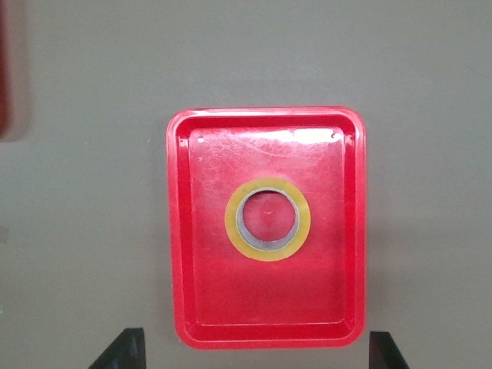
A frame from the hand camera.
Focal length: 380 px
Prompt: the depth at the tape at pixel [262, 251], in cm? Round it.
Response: 50 cm.

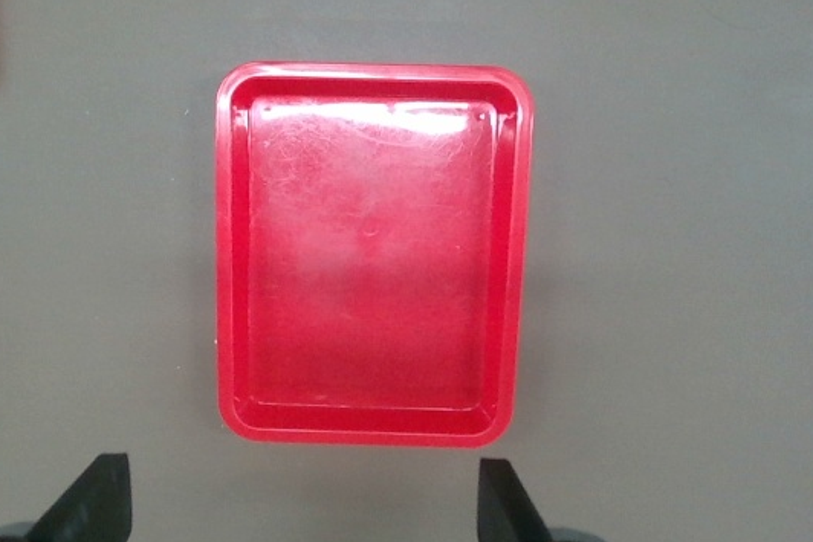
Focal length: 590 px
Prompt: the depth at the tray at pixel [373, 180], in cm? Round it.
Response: 53 cm.

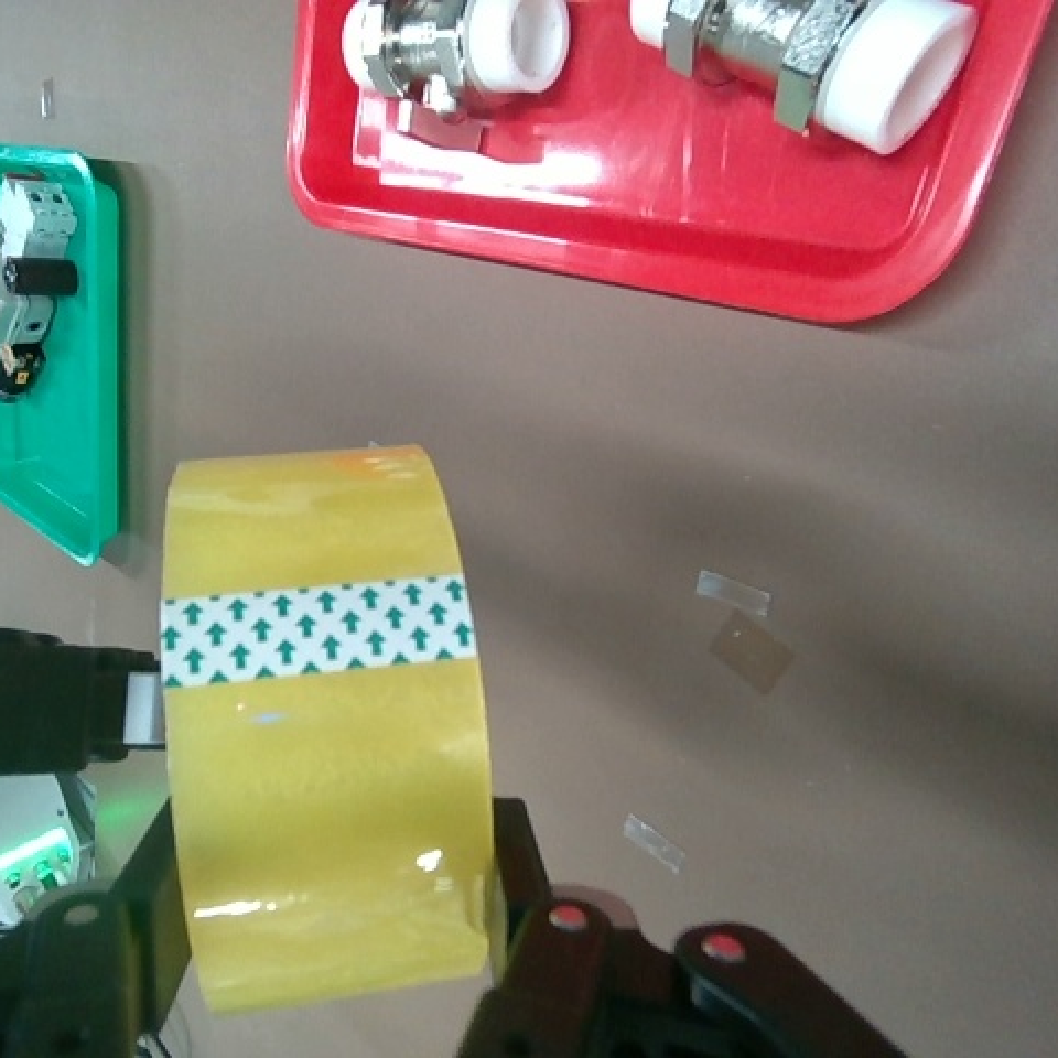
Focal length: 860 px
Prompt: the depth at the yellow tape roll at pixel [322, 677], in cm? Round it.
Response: 12 cm.

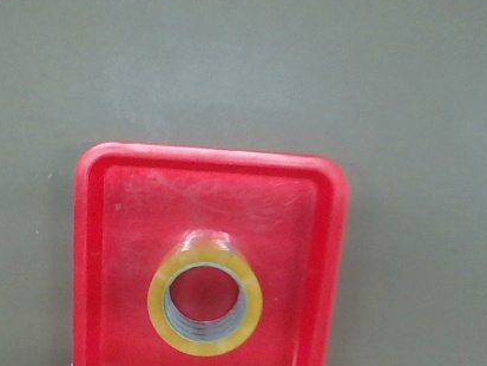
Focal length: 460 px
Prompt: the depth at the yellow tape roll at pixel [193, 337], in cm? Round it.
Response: 46 cm.

